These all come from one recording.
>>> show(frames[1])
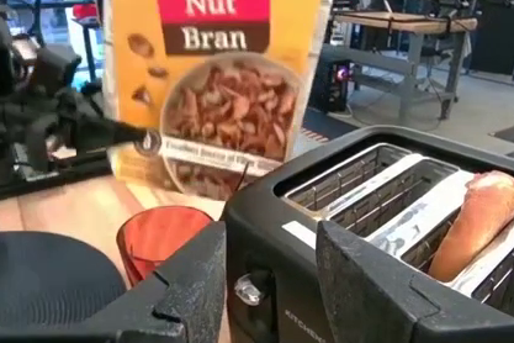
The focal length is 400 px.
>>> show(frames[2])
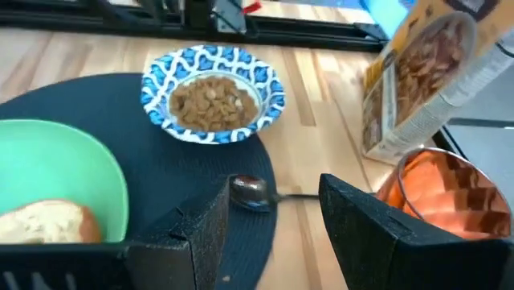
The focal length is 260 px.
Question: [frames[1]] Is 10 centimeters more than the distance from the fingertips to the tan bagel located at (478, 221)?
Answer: no

